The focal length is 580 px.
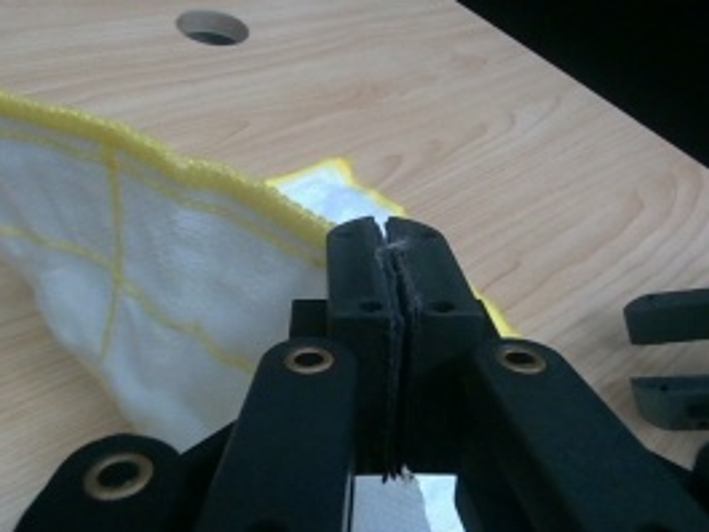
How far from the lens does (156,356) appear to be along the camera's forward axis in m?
0.181

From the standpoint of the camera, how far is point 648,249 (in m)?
0.346

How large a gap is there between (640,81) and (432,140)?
506mm

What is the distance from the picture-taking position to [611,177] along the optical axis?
39.1cm

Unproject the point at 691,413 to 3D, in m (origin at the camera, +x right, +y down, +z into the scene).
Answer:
(0.124, 0.054, 0.220)

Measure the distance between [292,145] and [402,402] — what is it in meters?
0.262

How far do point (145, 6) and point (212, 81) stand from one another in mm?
97

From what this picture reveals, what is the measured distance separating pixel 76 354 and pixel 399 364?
149 mm

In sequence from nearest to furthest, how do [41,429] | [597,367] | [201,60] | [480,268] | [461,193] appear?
[41,429], [597,367], [480,268], [461,193], [201,60]

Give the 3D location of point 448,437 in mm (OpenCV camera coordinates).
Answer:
(13, 24, 83)

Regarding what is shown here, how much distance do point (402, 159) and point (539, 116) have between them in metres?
0.137

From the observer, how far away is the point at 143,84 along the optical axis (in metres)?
0.331

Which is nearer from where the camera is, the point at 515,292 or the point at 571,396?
the point at 571,396

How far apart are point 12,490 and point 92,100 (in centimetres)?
21.3

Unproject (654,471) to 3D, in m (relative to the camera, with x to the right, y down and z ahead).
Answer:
(0.028, 0.019, 0.055)

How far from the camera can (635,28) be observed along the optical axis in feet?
2.380

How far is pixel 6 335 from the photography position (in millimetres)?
208

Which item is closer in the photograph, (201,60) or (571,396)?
(571,396)

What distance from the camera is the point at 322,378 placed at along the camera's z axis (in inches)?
2.71

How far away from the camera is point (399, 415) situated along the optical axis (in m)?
0.084

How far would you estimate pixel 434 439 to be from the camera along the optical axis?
0.083m

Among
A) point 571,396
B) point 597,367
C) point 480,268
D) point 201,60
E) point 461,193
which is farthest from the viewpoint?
point 201,60

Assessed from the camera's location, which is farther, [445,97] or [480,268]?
[445,97]
